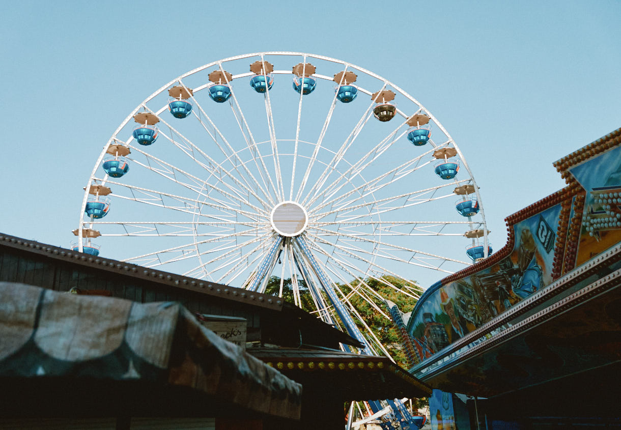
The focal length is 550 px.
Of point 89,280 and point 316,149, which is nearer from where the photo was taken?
point 89,280

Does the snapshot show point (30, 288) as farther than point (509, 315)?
No

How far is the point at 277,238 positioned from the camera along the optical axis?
68.8 feet

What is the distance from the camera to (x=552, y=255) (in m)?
9.61

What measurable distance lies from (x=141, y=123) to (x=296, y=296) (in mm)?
8710

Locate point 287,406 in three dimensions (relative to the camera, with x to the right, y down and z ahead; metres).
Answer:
(-0.15, 1.21, 3.49)

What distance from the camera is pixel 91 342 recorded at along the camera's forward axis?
7.56 ft

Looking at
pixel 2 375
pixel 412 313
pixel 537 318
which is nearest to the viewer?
pixel 2 375

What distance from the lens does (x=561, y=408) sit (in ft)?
44.3

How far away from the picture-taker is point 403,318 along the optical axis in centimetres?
2012

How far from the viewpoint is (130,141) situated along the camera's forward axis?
20594 millimetres

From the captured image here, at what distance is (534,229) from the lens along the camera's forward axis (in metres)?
9.86

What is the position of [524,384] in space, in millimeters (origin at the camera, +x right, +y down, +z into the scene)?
(5691, 4518, 14711)

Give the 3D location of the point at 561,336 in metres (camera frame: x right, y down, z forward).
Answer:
(4.62, 2.23, 10.16)

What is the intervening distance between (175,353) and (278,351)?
20.7 ft

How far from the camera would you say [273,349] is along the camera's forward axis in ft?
28.7

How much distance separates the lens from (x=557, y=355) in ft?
37.4

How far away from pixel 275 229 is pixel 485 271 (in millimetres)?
10246

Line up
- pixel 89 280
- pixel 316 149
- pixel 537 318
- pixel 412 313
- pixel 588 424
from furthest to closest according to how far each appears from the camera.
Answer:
pixel 316 149, pixel 412 313, pixel 588 424, pixel 537 318, pixel 89 280

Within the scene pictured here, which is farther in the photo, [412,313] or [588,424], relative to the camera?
[412,313]

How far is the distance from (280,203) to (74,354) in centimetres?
1909

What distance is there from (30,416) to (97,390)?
831mm

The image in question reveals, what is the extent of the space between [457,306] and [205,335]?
508 inches
